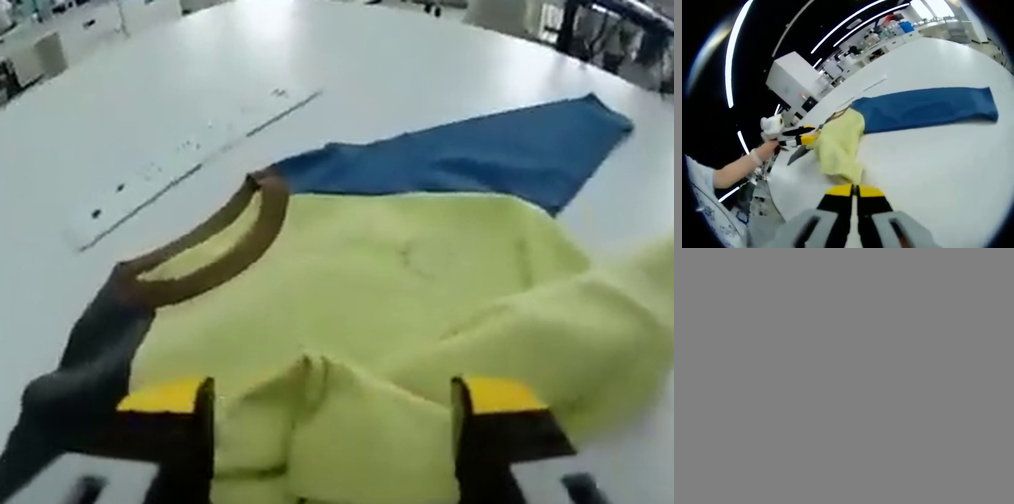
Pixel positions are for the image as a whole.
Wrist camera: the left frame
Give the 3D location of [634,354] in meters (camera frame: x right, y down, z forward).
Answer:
(0.152, 0.056, 0.140)

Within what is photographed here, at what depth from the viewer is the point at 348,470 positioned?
131 mm

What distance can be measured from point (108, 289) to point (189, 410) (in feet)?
0.517

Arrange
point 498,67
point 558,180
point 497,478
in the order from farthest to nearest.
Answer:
point 498,67, point 558,180, point 497,478

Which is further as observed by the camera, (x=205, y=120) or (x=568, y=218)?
(x=205, y=120)

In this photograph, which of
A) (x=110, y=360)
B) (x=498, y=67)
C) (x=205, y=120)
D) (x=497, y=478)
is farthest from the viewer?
(x=498, y=67)

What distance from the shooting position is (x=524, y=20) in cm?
201.7

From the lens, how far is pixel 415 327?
7.61 inches

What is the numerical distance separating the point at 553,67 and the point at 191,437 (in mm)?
638

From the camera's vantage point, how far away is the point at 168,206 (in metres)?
0.266

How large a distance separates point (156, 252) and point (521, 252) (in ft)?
0.792

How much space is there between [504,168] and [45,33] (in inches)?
91.44

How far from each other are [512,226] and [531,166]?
0.298ft

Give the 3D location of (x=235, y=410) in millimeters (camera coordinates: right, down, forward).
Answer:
(-41, 66, 141)

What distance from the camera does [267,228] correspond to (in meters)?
0.238

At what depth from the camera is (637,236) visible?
0.234 meters

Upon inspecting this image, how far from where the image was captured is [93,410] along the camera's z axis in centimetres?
15.3

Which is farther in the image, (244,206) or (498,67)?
(498,67)

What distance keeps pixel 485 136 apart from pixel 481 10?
2386 millimetres

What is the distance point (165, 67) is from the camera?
48.2 cm

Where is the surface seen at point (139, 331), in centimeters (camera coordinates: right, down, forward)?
(-11.0, 4.7, 18.5)

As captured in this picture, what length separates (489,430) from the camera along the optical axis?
0.083 meters
